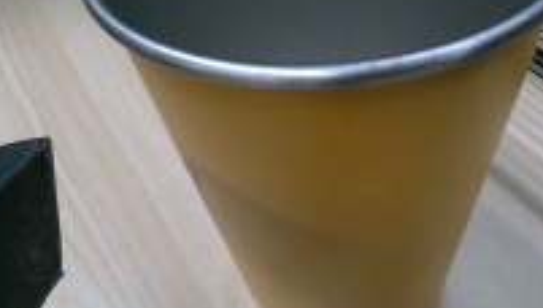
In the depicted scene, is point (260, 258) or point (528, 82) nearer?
point (260, 258)

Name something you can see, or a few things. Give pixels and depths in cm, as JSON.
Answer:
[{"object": "cup", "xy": [333, 85], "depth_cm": 7.2}]

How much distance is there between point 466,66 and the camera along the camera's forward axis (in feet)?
0.248

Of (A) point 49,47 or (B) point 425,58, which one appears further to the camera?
(A) point 49,47

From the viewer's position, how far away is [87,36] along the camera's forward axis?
27.7cm

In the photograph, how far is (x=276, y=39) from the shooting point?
15.7 cm

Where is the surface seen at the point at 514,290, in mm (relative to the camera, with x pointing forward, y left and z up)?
(171, -70, -39)

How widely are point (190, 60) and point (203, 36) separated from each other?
0.214ft

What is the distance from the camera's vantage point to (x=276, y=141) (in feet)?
0.281

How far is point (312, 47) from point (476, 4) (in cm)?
4.9

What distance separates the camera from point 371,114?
7.9cm

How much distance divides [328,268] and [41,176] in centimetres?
6.0

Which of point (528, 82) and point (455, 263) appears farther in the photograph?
point (528, 82)

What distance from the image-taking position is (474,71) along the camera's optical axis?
7.8 cm

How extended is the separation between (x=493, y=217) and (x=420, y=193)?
99mm

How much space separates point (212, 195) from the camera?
0.378ft

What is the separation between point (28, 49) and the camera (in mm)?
275

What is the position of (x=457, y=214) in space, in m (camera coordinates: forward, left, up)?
(0.120, -0.038, -0.012)
